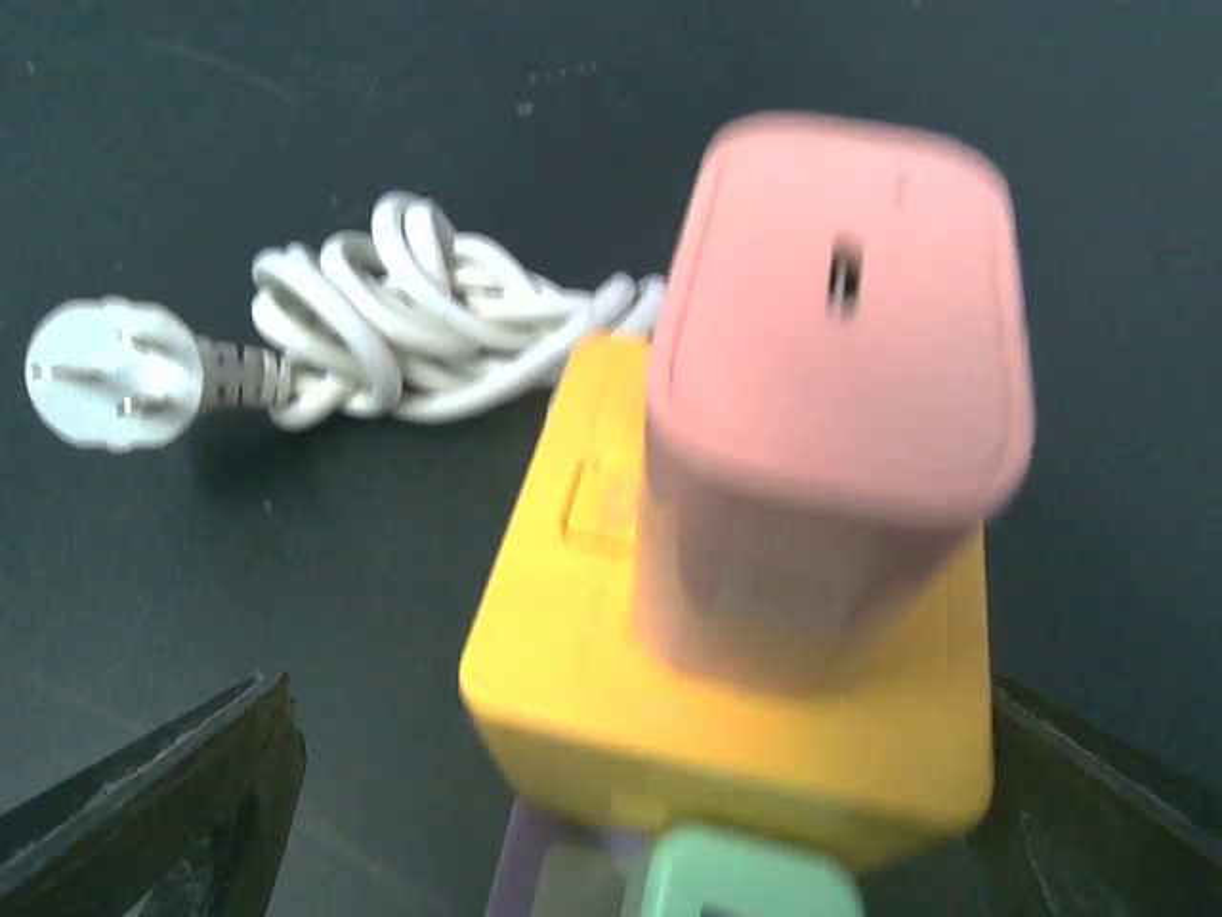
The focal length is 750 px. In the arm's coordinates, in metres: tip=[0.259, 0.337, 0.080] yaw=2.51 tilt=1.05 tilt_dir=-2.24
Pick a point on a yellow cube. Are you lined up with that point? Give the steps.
Yellow cube: at (707, 707)
Going straight down, the gripper lands at: (625, 721)
Offset right in the picture ≈ 0.007 m
Offset up in the picture ≈ -0.002 m
Picture right, in the arm's axes = (cos(yaw), sin(yaw)) = (cos(2.51), sin(2.51)) = (-0.807, 0.590)
Picture up, in the arm's axes = (-sin(yaw), cos(yaw)) = (-0.590, -0.807)
Move = offset right × picture right + offset up × picture up = 0.007 × (-0.807, 0.590) + (-0.002) × (-0.590, -0.807) = (-0.004, 0.006) m
Target = tip + move = (0.259, 0.337) + (-0.004, 0.006) = (0.255, 0.343) m
Length of the move = √((-0.004)² + 0.006²) = 0.007 m
Lined up (within 0.02 m)? 0.007 < 0.02, so yes
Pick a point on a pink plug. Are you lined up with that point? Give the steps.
Pink plug: at (841, 363)
Going straight down, the gripper lands at: (625, 721)
Offset right in the picture ≈ 0.012 m
Offset up in the picture ≈ 0.011 m
Picture right, in the arm's axes = (cos(yaw), sin(yaw)) = (cos(2.51), sin(2.51)) = (-0.807, 0.590)
Picture up, in the arm's axes = (-sin(yaw), cos(yaw)) = (-0.590, -0.807)
Move = offset right × picture right + offset up × picture up = 0.012 × (-0.807, 0.590) + 0.011 × (-0.590, -0.807) = (-0.016, -0.002) m
Target = tip + move = (0.259, 0.337) + (-0.016, -0.002) = (0.243, 0.335) m
Length of the move = √((-0.016)² + (-0.002)²) = 0.016 m
Lined up (within 0.02 m)? 0.016 < 0.02, so yes
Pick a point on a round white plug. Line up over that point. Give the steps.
Round white plug: at (105, 373)
Going straight down, the gripper lands at: (625, 721)
Offset right in the picture ≈ -0.111 m
Offset up in the picture ≈ 0.080 m
Picture right, in the arm's axes = (cos(yaw), sin(yaw)) = (cos(2.51), sin(2.51)) = (-0.807, 0.590)
Picture up, in the arm's axes = (-sin(yaw), cos(yaw)) = (-0.590, -0.807)
Move = offset right × picture right + offset up × picture up = -0.111 × (-0.807, 0.590) + 0.080 × (-0.590, -0.807) = (0.042, -0.130) m
Target = tip + move = (0.259, 0.337) + (0.042, -0.130) = (0.301, 0.207) m
Length of the move = √(0.042² + (-0.130)²) = 0.137 m
Lined up to begin with (within 0.02 m)? 0.137 ≥ 0.02, so no
